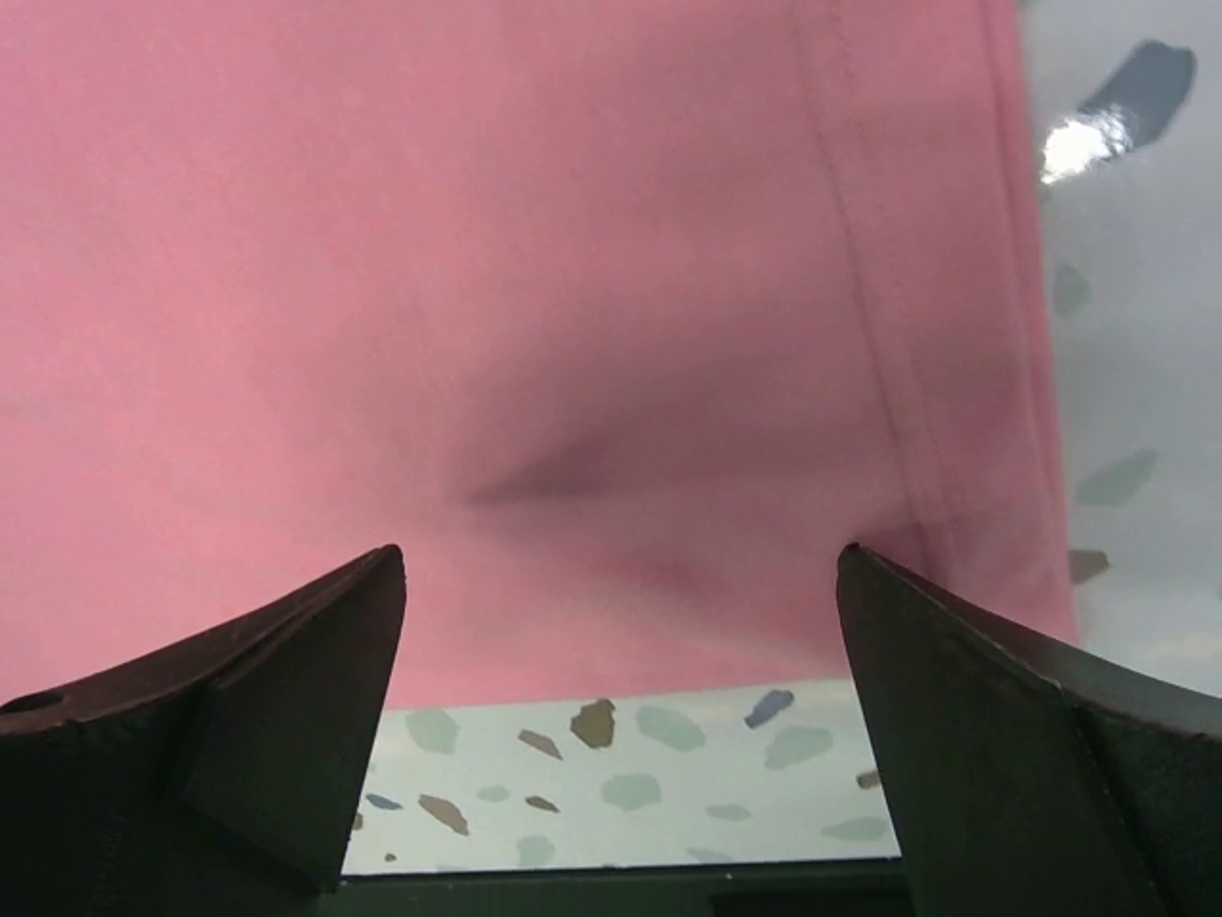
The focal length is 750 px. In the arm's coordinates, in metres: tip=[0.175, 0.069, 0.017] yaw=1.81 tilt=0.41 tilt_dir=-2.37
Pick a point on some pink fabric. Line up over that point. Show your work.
Pink fabric: pixel (621, 306)
Spot straight below the gripper: (630, 529)
Error right in the picture ≈ -0.001 m
Error up in the picture ≈ 0.049 m
Picture right, in the arm's axes = (cos(yaw), sin(yaw)) = (cos(1.81), sin(1.81)) = (-0.237, 0.972)
Picture up, in the arm's axes = (-sin(yaw), cos(yaw)) = (-0.972, -0.237)
Move = error right × picture right + error up × picture up = -0.001 × (-0.237, 0.972) + 0.049 × (-0.972, -0.237) = (-0.047, -0.013) m
Goal = tip + move = (0.175, 0.069) + (-0.047, -0.013) = (0.128, 0.056) m
Length of the move = √((-0.047)² + (-0.013)²) = 0.049 m
Lined up already (within 0.02 m)? 0.049 ≥ 0.02, so no
